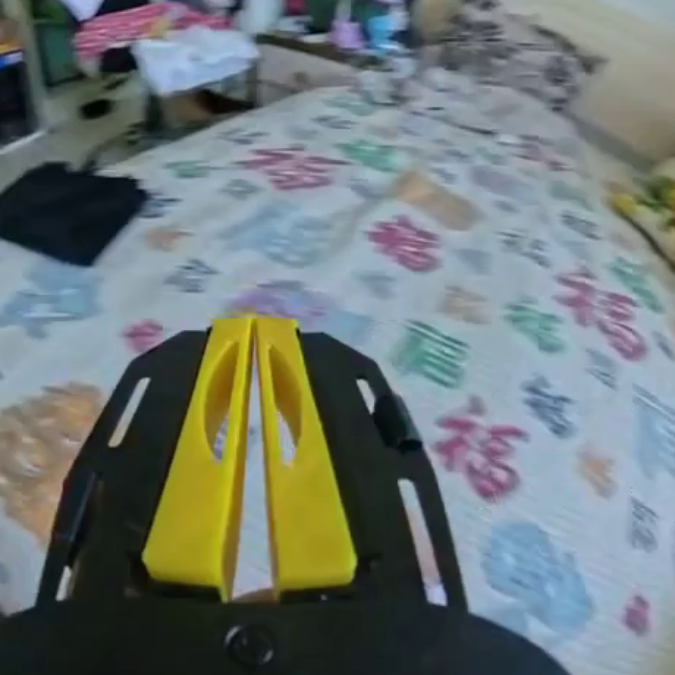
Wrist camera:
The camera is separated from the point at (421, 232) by 26.5 inches.
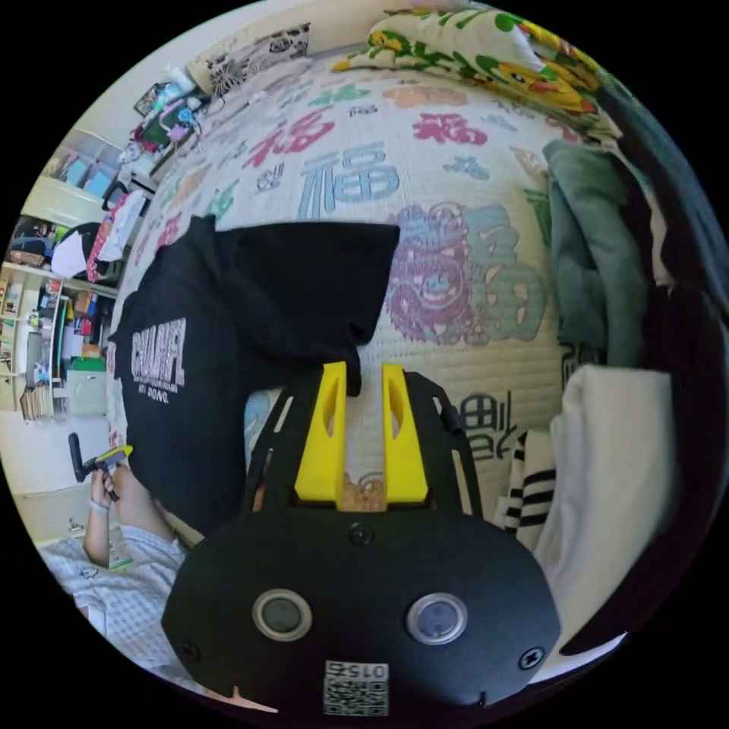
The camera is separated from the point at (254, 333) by 9.0 inches.
